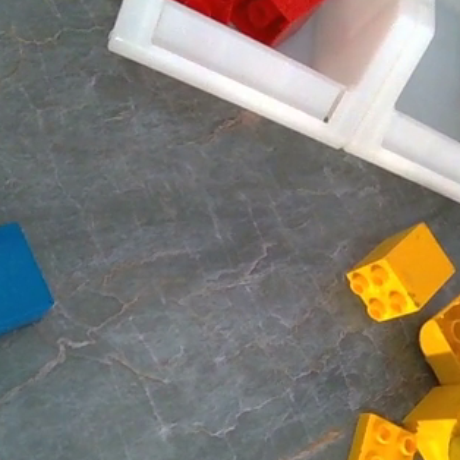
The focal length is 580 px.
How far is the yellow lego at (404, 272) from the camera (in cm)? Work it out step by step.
Real size ≈ 4.9 cm
Edge pixels: (364, 300), (442, 248)
Size in pixels = √((442 − 364)² + (300 − 248)²) = 94 px
Depth = focal length × real size ÷ size in pixels = 580 × 4.9 ÷ 94 = 30.2 cm
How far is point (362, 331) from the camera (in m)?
0.303
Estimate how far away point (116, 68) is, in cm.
26.8
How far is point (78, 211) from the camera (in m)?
0.242
